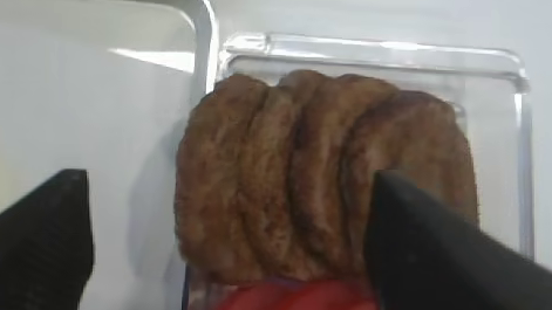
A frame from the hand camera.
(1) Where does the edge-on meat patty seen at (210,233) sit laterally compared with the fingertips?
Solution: Left 7 mm
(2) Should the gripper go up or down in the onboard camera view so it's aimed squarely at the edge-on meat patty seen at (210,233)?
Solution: Down
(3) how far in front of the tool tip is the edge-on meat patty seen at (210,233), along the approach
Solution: 72 mm
